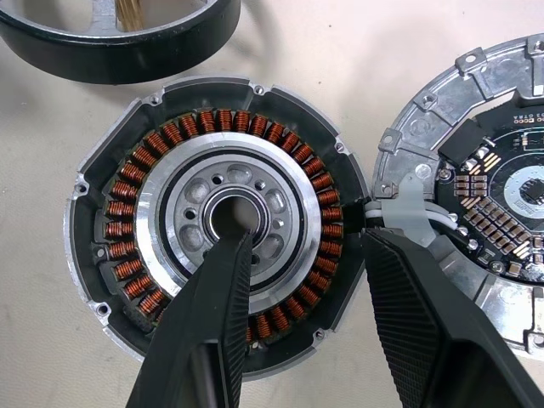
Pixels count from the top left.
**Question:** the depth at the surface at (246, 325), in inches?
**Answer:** The estimated depth of the surface at (246, 325) from the camera is 3 in.

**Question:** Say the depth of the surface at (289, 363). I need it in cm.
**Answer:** The distance from the camera to the surface at (289, 363) is 10 cm.

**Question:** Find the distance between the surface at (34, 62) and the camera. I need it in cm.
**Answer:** The surface at (34, 62) sits 10 cm from the camera.

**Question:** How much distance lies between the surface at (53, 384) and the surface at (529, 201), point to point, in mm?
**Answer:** The surface at (53, 384) and the surface at (529, 201) are 172 mm apart.

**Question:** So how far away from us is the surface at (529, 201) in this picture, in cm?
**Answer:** Looking through the camera, the surface at (529, 201) is about 10 cm away.

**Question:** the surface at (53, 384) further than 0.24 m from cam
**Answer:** No

